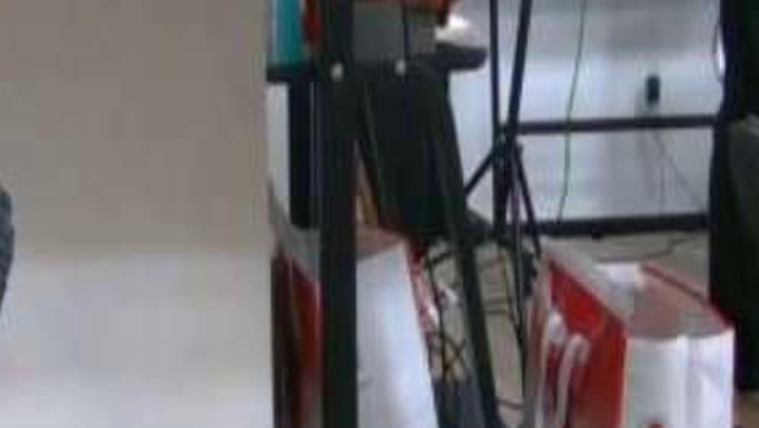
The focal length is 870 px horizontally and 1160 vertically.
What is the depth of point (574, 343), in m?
1.259
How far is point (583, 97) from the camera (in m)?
3.026
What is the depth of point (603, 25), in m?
3.008
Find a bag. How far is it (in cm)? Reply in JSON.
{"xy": [628, 414], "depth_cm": 112.6}
